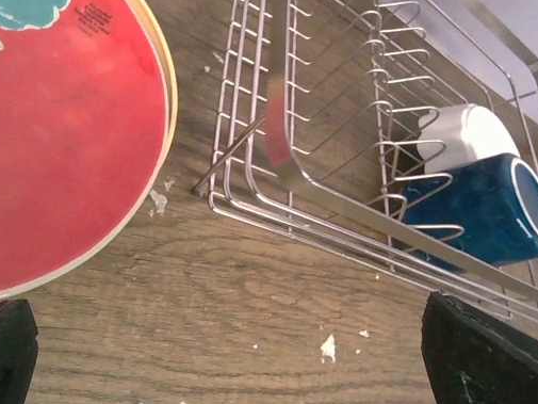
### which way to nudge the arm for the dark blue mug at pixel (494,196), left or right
Right, that's it.

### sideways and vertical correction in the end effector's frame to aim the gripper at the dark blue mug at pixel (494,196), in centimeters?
Move 19.6 centimeters right and 7.3 centimeters down.

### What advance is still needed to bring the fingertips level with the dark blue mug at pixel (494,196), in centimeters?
19.5 centimeters forward.

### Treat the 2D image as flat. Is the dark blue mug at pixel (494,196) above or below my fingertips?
In the 2D image, the dark blue mug at pixel (494,196) is above the fingertips.

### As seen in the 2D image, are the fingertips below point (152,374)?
No.

